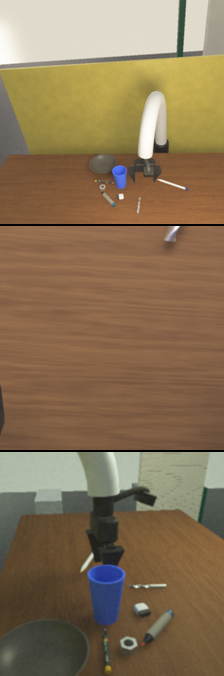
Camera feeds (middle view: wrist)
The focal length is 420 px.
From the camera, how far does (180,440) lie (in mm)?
223

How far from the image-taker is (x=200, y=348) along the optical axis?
0.202 m

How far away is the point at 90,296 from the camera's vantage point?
7.44 inches

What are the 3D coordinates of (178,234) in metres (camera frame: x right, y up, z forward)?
(0.029, 0.045, 0.180)

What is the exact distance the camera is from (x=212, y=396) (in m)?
0.213

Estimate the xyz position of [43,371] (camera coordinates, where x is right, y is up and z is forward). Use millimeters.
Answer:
(-33, -16, 202)

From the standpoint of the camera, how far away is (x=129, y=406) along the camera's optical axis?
0.213m

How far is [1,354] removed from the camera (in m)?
0.198

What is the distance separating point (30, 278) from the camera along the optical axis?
0.184 m

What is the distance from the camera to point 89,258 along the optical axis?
0.597ft

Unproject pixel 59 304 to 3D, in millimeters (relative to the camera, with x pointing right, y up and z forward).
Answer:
(-23, 15, 189)

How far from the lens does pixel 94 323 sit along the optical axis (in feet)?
0.637
